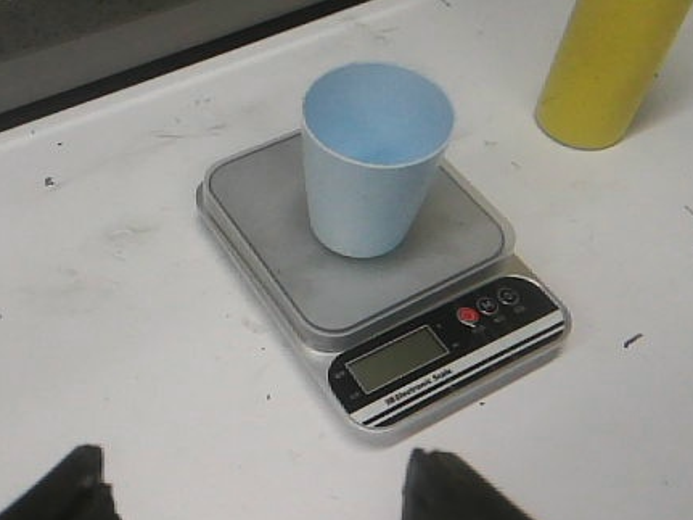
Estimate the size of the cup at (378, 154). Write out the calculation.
Physical span ≈ 9.9 cm
Edges: (378, 63), (378, 255)
Span in pixels = 255 − 63 = 192 px
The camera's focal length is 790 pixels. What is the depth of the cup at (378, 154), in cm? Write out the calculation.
Depth = focal length × physical span / span in pixels = 790 × 9.9 / 192 = 40.7 cm
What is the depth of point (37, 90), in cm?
54.7
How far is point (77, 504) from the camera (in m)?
0.102
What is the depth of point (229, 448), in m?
0.412
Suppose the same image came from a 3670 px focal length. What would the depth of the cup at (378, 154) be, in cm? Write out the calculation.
Depth = focal length × physical span / span in pixels = 3670 × 9.9 / 192 = 189.2 cm
